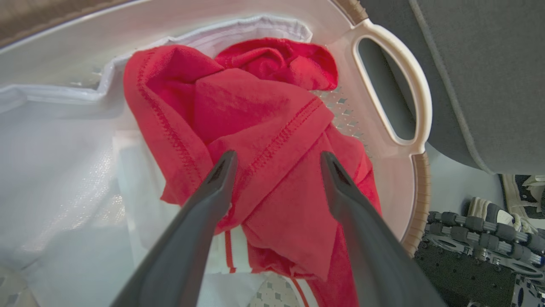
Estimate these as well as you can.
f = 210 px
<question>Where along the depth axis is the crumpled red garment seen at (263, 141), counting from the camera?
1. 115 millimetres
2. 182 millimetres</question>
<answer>1.</answer>
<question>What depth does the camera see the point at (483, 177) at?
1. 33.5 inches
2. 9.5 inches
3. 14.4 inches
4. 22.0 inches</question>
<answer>4.</answer>
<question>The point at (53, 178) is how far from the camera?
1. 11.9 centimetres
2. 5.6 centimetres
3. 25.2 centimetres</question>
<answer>1.</answer>
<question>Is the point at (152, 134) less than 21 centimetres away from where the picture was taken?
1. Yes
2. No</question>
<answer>1.</answer>
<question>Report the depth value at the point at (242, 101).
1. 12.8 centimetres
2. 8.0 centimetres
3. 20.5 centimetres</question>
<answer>1.</answer>
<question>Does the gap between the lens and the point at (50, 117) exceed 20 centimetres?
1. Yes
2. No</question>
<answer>2.</answer>
